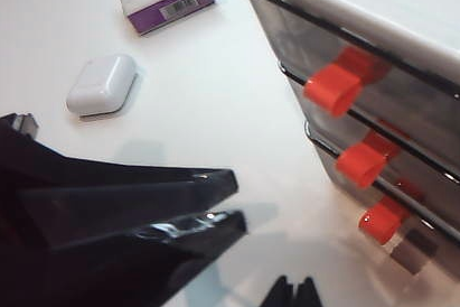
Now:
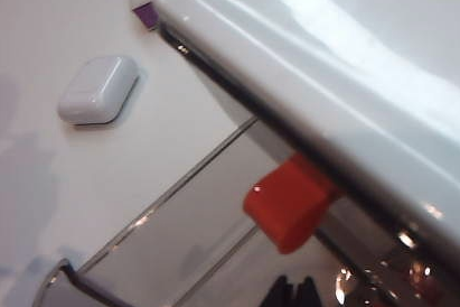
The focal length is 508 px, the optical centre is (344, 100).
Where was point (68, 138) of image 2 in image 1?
[77, 128]
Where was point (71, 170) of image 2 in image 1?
[85, 153]
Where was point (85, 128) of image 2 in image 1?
[92, 118]
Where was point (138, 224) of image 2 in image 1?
hidden
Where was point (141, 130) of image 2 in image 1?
[147, 116]
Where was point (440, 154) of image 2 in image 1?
[437, 18]
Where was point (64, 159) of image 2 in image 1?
[77, 145]
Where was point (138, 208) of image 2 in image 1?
hidden
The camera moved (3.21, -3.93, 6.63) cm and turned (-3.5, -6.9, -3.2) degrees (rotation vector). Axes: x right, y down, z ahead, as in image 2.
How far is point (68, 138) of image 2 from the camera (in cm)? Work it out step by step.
In image 1: (77, 128)
Lens distortion: small
Corrected for the turn = (77, 128) rotated by (3.5, 6.9, 3.2) degrees = (151, 84)
Parallax in x = 151 - 68 = 83 px
Pixels from centre = 151 - 344 = -193 px
Depth = (focal length * move right - pixels from centre * move ahead) / parallax = (508 * 3.21 - (-193) * 6.63) / 83 = (1630.68 - (-1279.59)) / 83 = 2910.27 / 83 = 35.1 cm
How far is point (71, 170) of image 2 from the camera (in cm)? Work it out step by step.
In image 1: (85, 153)
Lens distortion: small
Corrected for the turn = (85, 153) rotated by (3.5, 6.9, 3.2) degrees = (157, 108)
Parallax in x = 157 - 71 = 86 px
Pixels from centre = 157 - 344 = -187 px
Depth = (focal length * move right - pixels from centre * move ahead) / parallax = (508 * 3.21 - (-187) * 6.63) / 86 = (1630.68 - (-1239.81)) / 86 = 2870.49 / 86 = 33.4 cm
